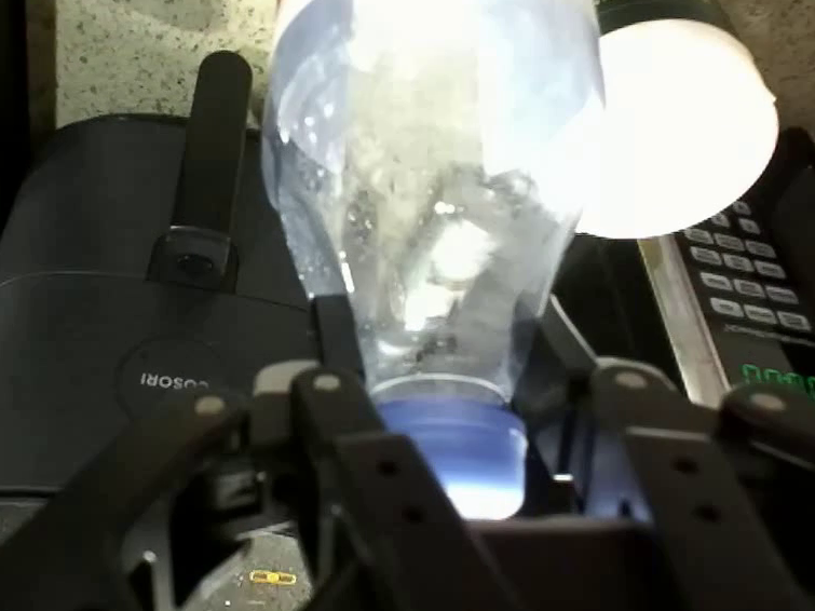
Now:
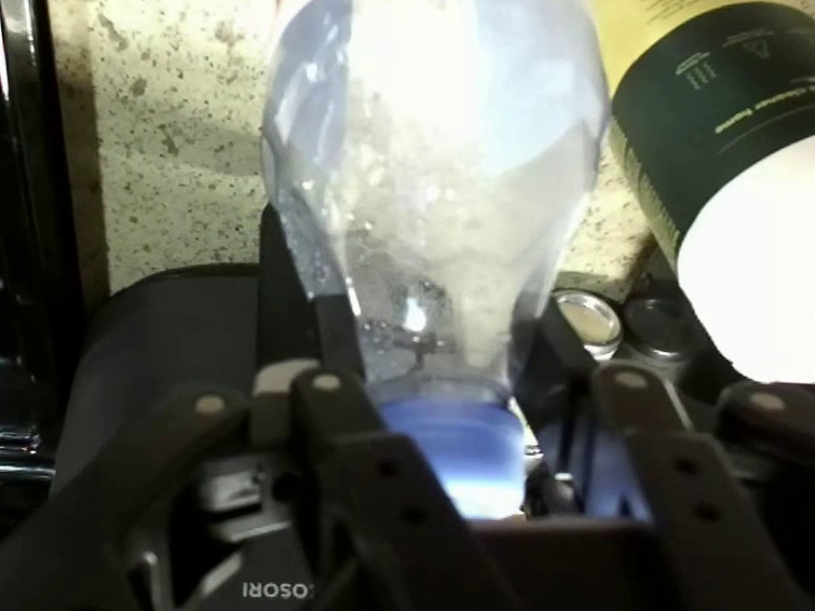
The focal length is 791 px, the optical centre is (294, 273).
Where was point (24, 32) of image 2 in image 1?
out of view
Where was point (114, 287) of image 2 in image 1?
[59, 123]
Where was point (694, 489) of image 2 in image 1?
on the gripper
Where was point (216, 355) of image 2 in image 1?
[145, 190]
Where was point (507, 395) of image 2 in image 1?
moved
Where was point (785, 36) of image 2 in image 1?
out of view
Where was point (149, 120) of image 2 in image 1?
out of view
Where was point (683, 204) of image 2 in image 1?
hidden
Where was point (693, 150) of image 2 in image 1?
hidden
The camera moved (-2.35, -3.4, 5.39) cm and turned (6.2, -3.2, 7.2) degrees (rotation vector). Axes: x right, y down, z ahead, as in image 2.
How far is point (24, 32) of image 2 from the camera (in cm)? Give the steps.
Match in image 1: out of view, so can't triangulate
Depth by eye: about 36.7 cm
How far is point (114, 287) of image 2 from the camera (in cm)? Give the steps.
Match in image 1: (59, 123)
Lens distortion: small
Corrected for the turn = (59, 123) rotated by (-6.2, 3.2, -7.2) degrees = (98, 239)
Shift in y = 239 - 287 = -48 px
Pixels from centre = 239 - 273 = -34 px
Depth = (focal length * move down - pixels from centre * move ahead) / shift = (791 * (-3.4) - (-34) * 5.39) / (-48) = (-2689.4 - (-183.26)) / (-48) = -2506.14 / (-48) = 52.2 cm
